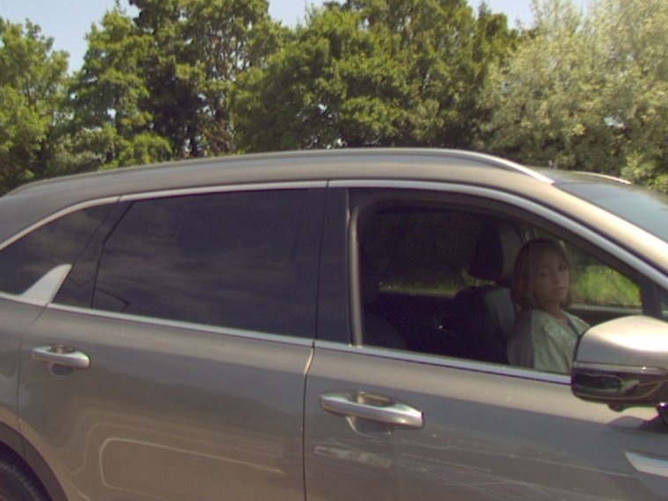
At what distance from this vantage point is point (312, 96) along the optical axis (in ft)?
73.4

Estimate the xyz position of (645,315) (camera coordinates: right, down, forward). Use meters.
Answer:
(1.10, 0.22, 3.41)

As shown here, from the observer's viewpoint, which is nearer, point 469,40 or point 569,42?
point 569,42

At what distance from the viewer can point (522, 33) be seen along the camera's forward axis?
1006 inches

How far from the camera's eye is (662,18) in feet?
70.3

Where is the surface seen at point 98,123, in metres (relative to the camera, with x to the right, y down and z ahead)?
(-7.56, -4.01, 27.36)

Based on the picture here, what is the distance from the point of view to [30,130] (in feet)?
87.6

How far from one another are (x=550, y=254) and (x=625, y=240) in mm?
1053

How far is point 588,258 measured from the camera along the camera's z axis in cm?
292

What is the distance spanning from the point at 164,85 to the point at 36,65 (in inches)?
174

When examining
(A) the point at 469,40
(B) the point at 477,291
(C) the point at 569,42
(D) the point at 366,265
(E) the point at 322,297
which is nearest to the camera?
(D) the point at 366,265

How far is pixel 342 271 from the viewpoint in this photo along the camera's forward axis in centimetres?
231

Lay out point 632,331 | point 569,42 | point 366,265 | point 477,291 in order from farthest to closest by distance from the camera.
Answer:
1. point 569,42
2. point 632,331
3. point 477,291
4. point 366,265

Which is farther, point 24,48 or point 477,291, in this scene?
point 24,48

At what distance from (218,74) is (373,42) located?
8.73 meters

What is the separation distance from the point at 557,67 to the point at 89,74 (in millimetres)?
14720

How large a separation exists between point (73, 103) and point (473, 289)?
27278 millimetres

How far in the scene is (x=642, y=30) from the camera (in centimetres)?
2213

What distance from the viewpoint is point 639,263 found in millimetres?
2124

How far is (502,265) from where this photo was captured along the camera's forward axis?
314 cm

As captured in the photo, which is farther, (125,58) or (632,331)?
(125,58)

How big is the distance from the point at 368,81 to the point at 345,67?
695 millimetres

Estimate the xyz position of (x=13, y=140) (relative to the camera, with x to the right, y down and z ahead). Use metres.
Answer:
(-10.18, -3.39, 26.65)
